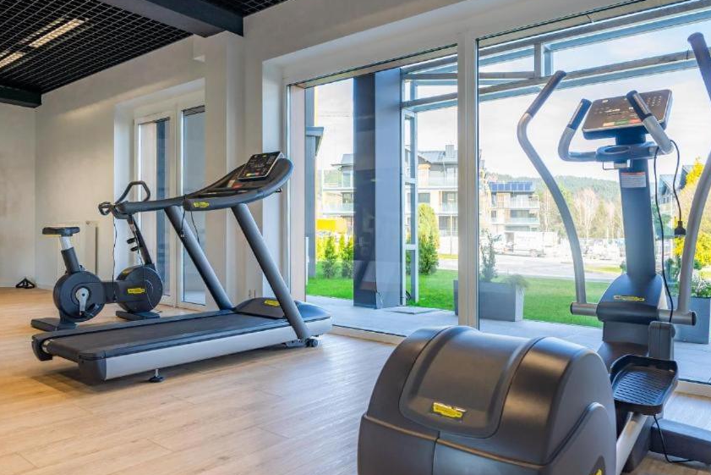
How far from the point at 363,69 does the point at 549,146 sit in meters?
1.72

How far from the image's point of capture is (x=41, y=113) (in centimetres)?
802

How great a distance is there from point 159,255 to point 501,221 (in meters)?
4.34

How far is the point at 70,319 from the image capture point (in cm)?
451

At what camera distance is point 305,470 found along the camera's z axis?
6.64 ft

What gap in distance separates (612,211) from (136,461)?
2.87 m

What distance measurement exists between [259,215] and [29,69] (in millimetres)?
4027

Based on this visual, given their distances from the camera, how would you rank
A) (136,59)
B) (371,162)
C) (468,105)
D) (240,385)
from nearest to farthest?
(240,385), (468,105), (371,162), (136,59)

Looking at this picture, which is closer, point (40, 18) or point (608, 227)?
point (608, 227)

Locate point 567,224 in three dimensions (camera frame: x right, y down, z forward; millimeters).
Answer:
(971, -59, 2632)

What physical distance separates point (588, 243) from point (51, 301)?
18.9 ft

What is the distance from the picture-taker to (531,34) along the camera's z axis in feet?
11.8

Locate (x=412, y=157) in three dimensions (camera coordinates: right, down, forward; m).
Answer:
(0.44, -0.62, 4.39)

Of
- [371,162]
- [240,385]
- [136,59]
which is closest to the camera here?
[240,385]

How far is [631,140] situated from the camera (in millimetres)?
2402

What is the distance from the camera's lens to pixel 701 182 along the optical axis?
2.12 meters

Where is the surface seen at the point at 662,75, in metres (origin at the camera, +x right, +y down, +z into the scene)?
(1.71, -0.90, 3.19)

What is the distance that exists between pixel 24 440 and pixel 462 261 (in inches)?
106

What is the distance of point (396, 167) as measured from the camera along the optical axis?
454cm

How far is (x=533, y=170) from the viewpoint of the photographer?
371 cm

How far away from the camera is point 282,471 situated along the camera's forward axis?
6.60 feet

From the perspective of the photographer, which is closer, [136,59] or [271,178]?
[271,178]

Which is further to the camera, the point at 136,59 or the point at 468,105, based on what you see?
the point at 136,59
